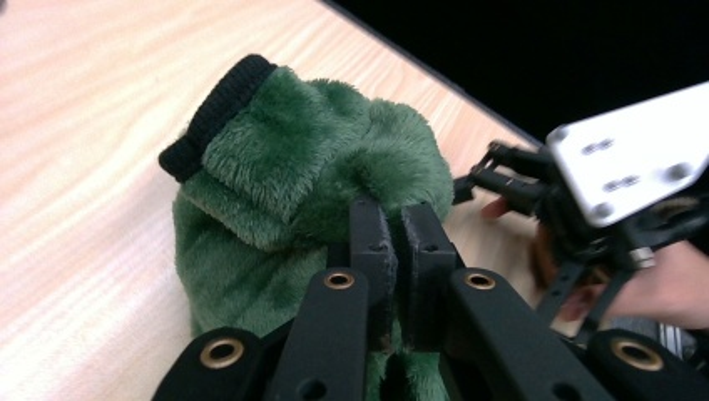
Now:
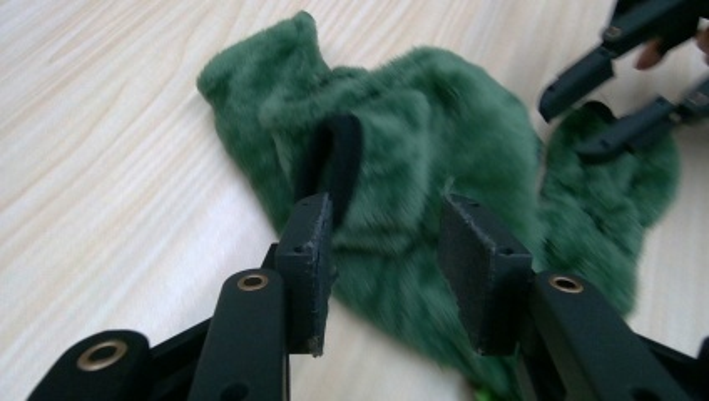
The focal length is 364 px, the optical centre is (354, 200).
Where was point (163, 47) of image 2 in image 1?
[102, 127]
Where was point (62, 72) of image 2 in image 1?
out of view
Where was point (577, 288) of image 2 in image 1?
on the gripper
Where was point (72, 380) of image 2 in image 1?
on the gripper
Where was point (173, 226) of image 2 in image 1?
[58, 334]
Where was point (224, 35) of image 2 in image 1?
[171, 126]
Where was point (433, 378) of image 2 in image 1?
out of view
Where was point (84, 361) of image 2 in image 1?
on the gripper
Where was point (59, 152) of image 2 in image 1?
out of view
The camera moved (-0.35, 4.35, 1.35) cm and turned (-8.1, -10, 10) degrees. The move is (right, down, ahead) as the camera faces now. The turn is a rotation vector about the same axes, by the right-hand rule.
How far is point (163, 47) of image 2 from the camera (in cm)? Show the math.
In image 1: (102, 127)
Lens distortion: small
Without the rotation = (102, 127) rotated by (8.1, 10, -10) degrees = (169, 119)
Disparity in y = 119 - 47 = 72 px
Pixels from centre = 119 - 200 = -81 px
Depth = (focal length * move down - pixels from centre * move ahead) / disparity = (364 * 4.35 - (-81) * 1.35) / 72 = (1583.4 - (-109.35)) / 72 = 1692.75 / 72 = 23.5 cm
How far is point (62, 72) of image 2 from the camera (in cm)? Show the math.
In image 1: out of view, so can't triangulate
Depth: about 21.4 cm
